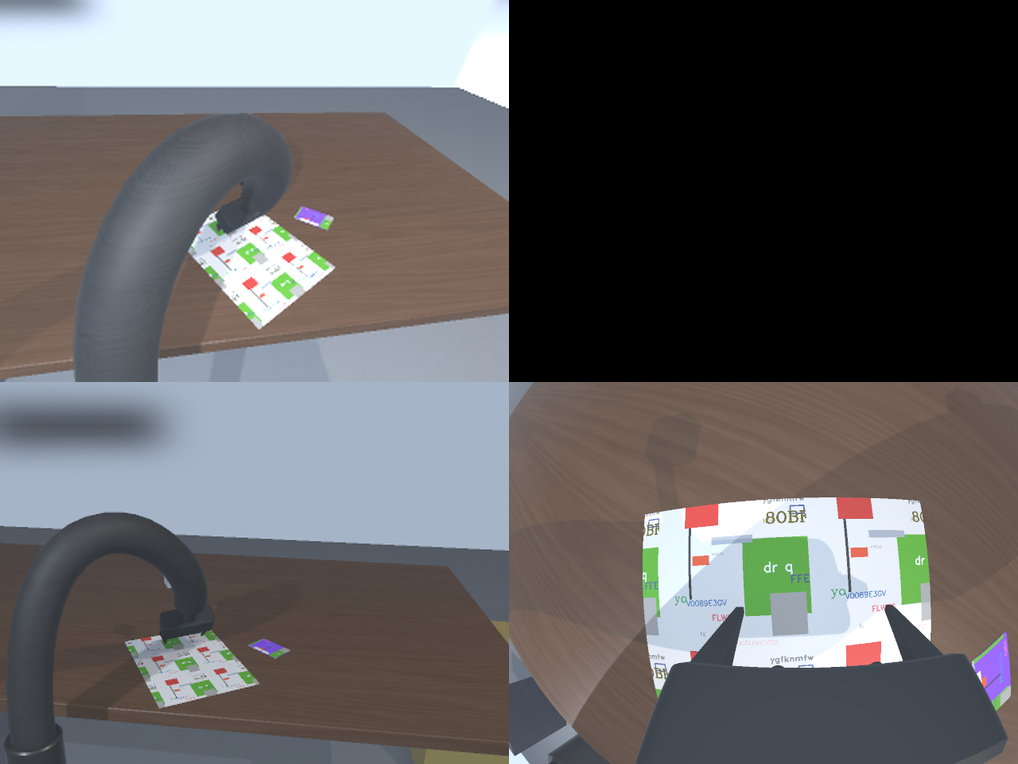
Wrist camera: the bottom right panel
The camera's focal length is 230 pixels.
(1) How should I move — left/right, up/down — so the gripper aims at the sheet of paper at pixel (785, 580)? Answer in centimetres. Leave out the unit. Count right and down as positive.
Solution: (-1.8, -0.6)
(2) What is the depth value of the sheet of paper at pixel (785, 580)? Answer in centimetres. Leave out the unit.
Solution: 14.6
